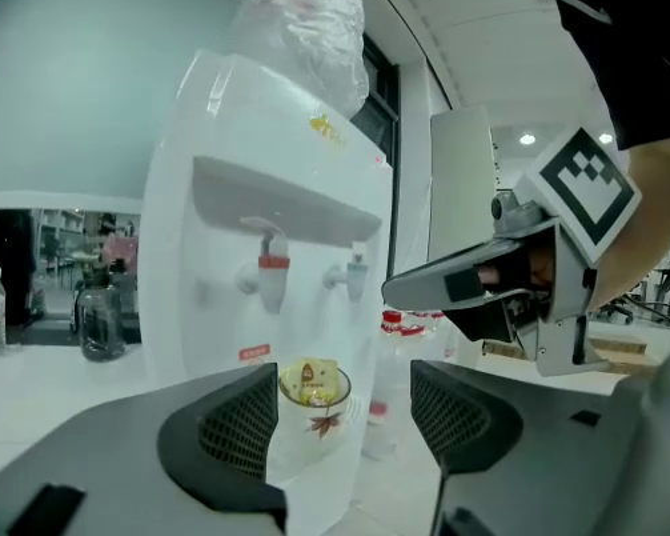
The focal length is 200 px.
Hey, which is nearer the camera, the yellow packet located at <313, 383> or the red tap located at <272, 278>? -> red tap
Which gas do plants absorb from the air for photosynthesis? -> Carbon dioxide.
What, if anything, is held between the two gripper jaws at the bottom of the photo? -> Nothing; the jaws are open.
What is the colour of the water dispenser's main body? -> The main body of the water dispenser is white.
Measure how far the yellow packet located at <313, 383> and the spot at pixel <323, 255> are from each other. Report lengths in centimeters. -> 15
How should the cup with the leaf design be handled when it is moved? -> Keep it upright and grip it gently.
